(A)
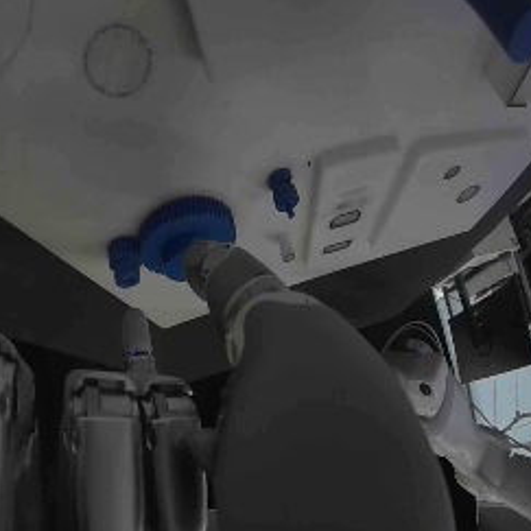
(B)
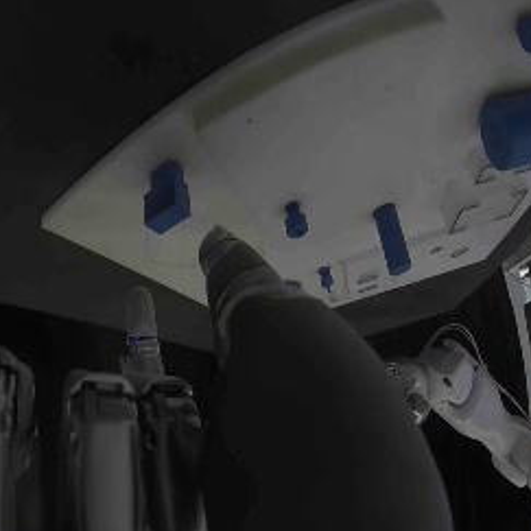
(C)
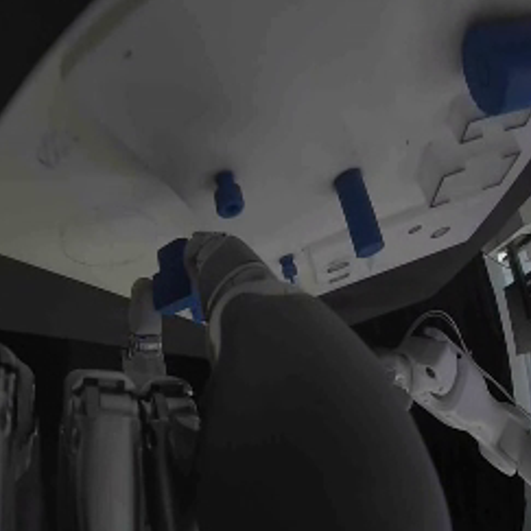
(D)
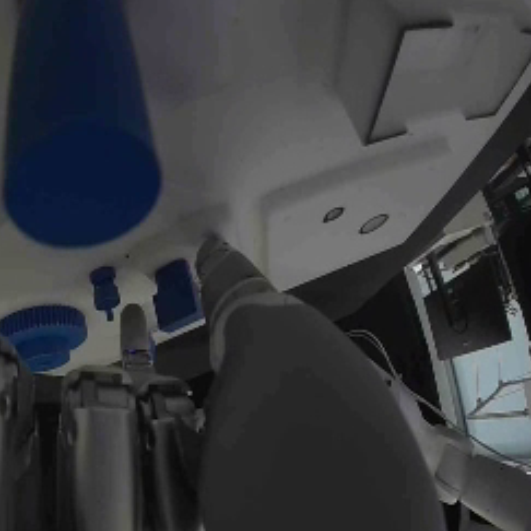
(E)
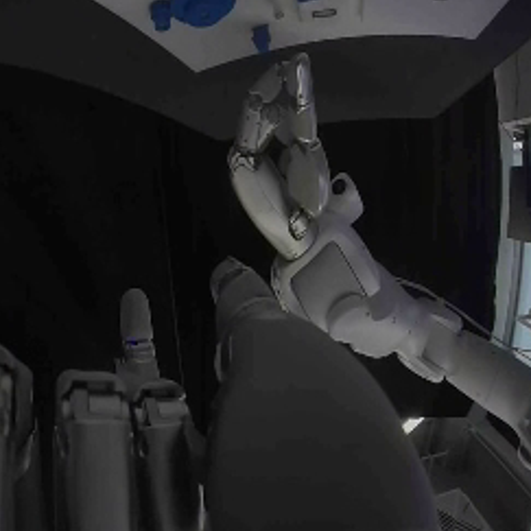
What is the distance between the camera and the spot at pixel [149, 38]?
30.2 cm.
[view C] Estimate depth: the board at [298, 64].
10.0 cm.
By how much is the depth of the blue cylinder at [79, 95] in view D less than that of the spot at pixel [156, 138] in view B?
11.1 cm.
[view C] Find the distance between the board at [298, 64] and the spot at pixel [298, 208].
8.9 cm.
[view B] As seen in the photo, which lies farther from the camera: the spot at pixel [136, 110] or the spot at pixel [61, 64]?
The spot at pixel [136, 110].
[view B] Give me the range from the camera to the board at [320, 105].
12.4 cm.
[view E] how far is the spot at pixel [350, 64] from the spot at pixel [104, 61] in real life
36.3 cm.
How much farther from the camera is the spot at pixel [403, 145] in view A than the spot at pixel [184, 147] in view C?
6.1 cm.
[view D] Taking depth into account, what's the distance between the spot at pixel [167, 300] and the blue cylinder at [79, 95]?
12.3 cm.
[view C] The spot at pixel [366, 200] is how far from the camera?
15.8 cm.
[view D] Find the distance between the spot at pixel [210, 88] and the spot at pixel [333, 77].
4.4 cm.
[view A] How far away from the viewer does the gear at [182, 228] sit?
15.9 cm.
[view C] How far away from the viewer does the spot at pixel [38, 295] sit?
19.6 cm.
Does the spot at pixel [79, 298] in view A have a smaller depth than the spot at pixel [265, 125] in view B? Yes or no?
No.
